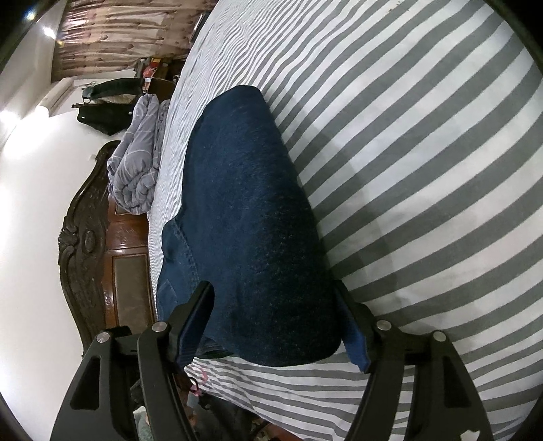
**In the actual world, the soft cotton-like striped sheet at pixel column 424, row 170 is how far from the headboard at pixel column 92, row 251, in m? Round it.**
about 1.83 meters

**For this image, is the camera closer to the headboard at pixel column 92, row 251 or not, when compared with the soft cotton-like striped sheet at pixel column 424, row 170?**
nope

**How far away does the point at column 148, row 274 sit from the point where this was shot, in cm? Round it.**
about 128 centimeters

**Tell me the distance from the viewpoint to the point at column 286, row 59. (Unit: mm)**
about 142 millimeters

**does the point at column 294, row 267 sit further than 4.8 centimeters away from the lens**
yep

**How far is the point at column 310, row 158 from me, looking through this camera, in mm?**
about 126 millimeters

